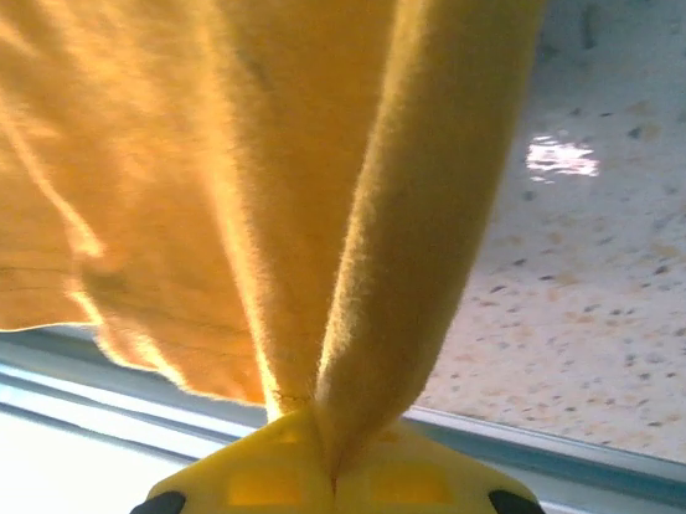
The distance between the camera and point (613, 379) comes out to 12.0 cm.
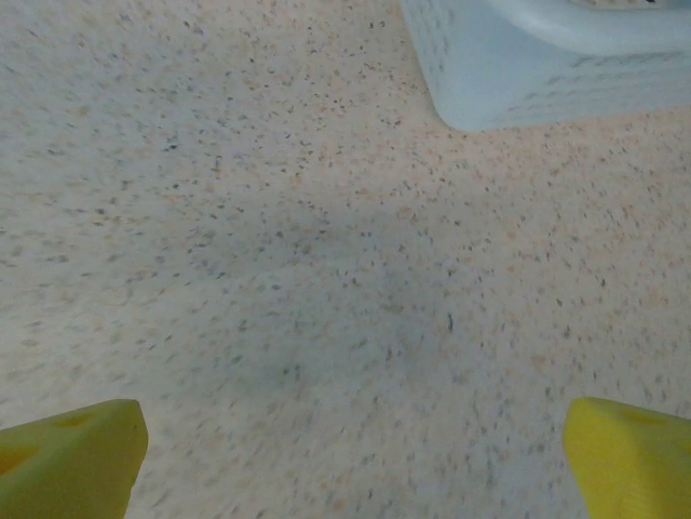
The distance between the camera and point (605, 311) comes out to 20.7 cm.
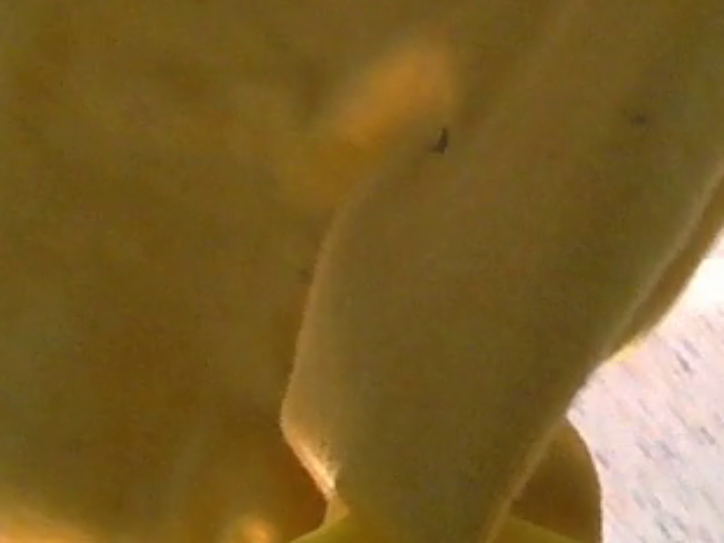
The distance between the camera and point (697, 425) comes out to 24.7 cm.
